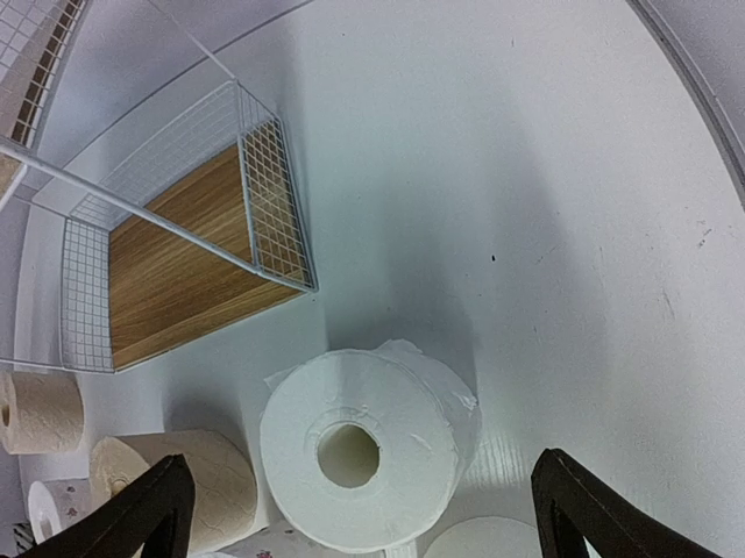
If the hand keeps moving straight where it points, how far until the fingertips are level with the plain white roll at x=482, y=537 in centimetres? Leave out the unit. Answer: 7.0
Please report the left/right offset of the plain white roll at x=482, y=537 from the gripper. Report lengths in centimetres. Answer: right 8.7
Looking through the gripper camera, what's the vertical distance between the gripper's aim line and the plain white roll at x=482, y=537 in centimetres? Answer: down 18.5
